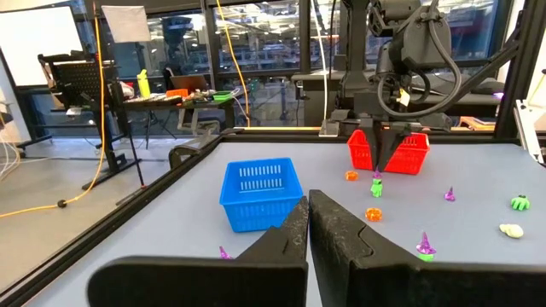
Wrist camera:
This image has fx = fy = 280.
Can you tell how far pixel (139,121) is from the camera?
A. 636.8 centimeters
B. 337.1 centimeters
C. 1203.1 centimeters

B

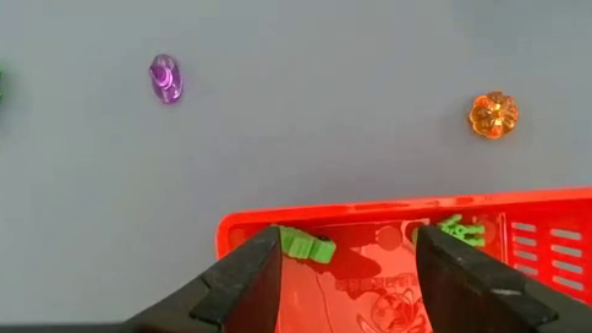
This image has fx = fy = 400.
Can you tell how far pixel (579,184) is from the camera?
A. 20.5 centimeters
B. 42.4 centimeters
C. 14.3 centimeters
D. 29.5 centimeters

A

